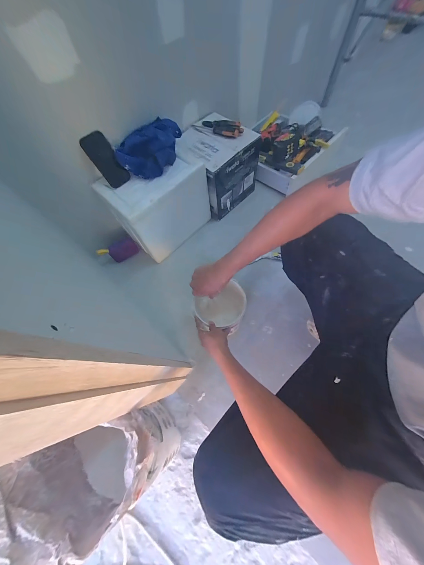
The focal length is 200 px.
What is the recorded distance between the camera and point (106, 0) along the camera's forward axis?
1.871 ft

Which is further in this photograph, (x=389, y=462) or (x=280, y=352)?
(x=280, y=352)

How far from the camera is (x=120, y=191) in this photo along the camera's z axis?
0.726m

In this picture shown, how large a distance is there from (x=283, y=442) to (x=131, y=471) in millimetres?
282

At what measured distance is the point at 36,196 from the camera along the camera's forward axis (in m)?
0.733

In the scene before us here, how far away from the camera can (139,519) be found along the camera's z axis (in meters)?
0.618

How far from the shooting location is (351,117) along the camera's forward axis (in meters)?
1.101

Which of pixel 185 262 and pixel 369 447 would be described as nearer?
pixel 369 447

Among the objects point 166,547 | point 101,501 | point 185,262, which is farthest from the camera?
point 185,262

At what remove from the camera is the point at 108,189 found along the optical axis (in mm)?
724

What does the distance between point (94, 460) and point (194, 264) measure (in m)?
0.787

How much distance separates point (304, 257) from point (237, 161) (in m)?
0.520

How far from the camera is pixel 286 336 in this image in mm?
766

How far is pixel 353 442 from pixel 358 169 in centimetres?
44.2

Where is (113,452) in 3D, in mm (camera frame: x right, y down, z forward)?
(-298, 514, 595)

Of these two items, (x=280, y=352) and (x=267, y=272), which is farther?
(x=267, y=272)

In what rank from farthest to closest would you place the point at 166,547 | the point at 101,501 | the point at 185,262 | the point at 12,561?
the point at 185,262 → the point at 166,547 → the point at 101,501 → the point at 12,561

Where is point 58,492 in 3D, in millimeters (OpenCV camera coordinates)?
(-327, 449, 421)

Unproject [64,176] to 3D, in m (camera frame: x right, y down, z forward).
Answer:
(-0.552, -0.398, 0.741)

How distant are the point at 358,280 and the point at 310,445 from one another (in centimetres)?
34.7

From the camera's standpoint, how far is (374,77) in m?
1.120

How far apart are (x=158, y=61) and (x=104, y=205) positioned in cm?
57.0

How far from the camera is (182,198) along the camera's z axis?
0.802 m
